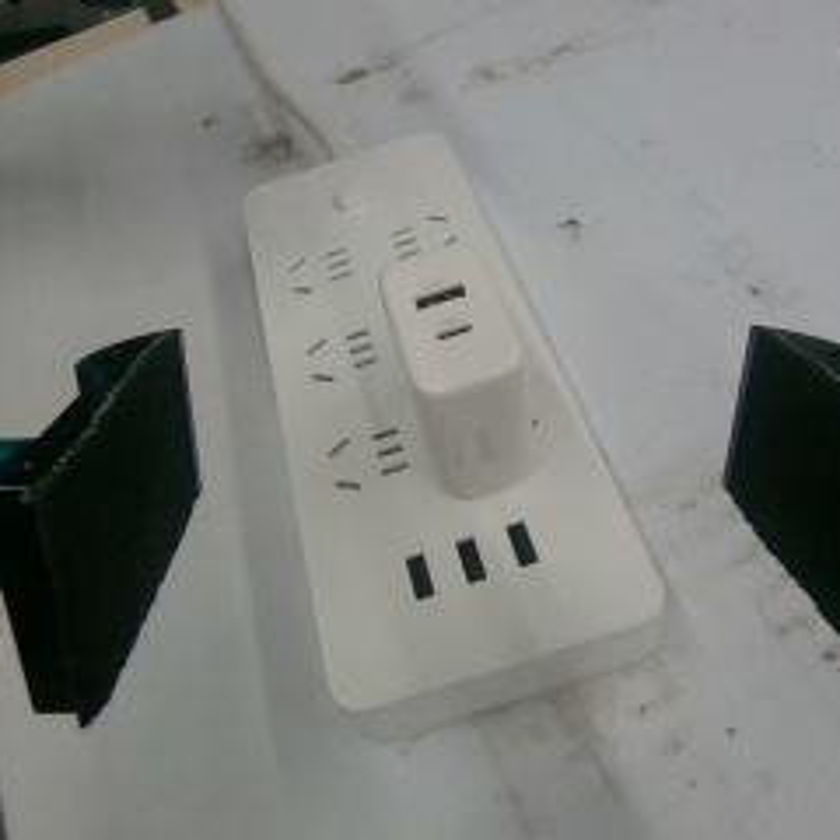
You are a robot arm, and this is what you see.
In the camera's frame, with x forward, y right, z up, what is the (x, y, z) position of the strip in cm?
(18.9, 3.4, -4.4)
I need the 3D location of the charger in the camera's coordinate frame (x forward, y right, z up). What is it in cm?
(17.6, 1.3, 1.1)
